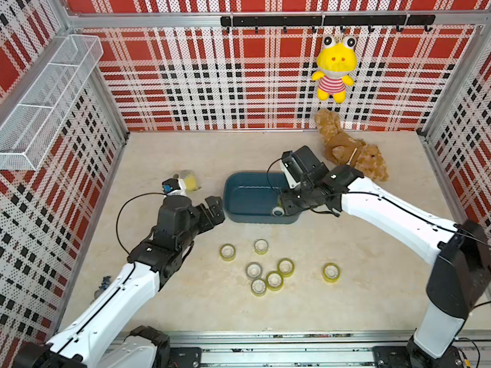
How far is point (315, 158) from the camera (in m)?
0.667
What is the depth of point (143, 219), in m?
0.622
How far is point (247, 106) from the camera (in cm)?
122.1
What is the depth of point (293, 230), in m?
0.982
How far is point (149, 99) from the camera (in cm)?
117.7
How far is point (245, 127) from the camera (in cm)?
129.0
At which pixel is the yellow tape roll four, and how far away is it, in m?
(285, 266), 0.904 m
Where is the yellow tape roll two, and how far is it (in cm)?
(261, 246), 93.9 cm
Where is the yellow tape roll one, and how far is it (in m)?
(227, 252), 0.924 m
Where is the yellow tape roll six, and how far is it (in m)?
(275, 281), 0.877 m
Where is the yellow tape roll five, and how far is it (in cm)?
(258, 287), 86.9 cm
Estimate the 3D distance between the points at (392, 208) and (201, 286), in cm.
57.8
